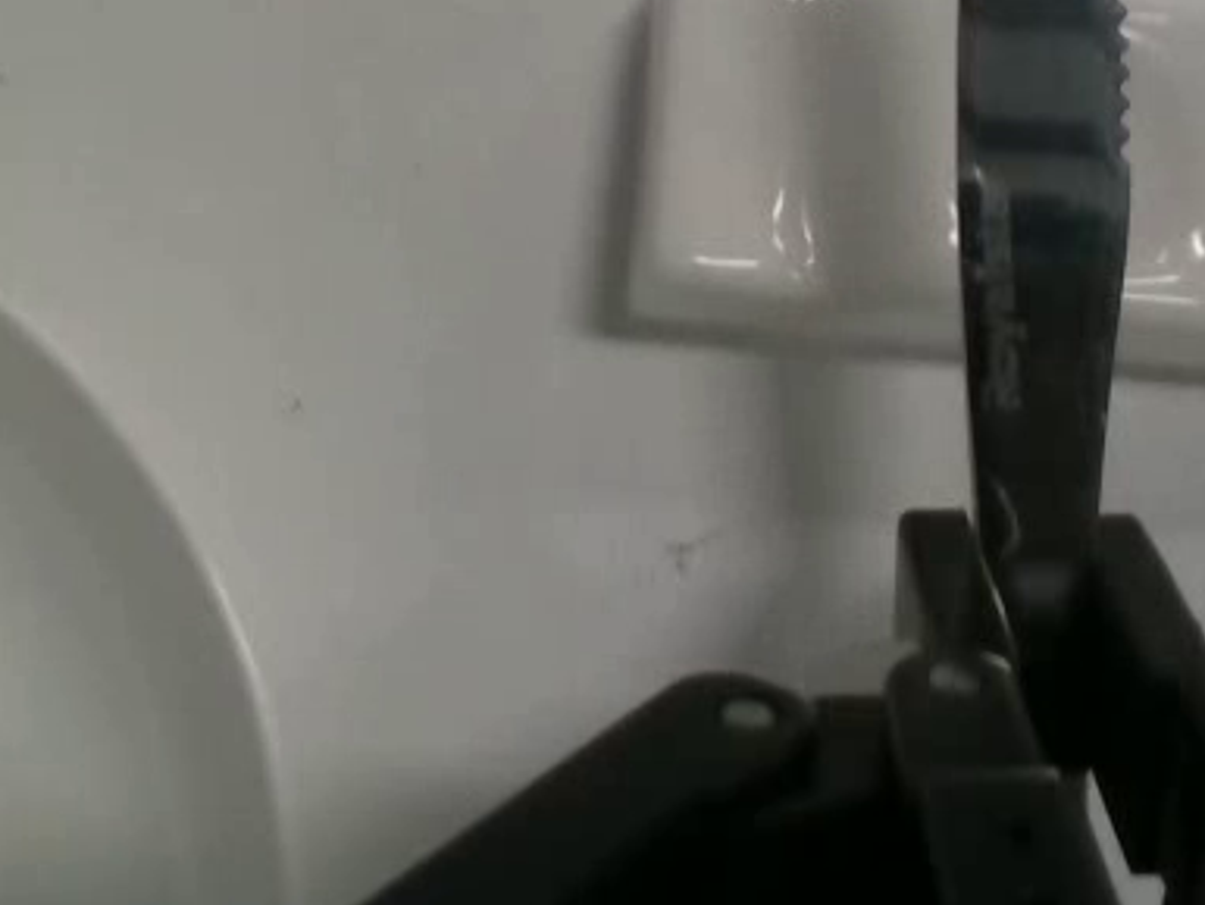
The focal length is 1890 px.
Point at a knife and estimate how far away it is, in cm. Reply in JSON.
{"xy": [1043, 186], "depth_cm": 16.9}
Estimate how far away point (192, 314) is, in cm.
22.4
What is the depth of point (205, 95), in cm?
22.8
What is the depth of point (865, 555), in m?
0.225
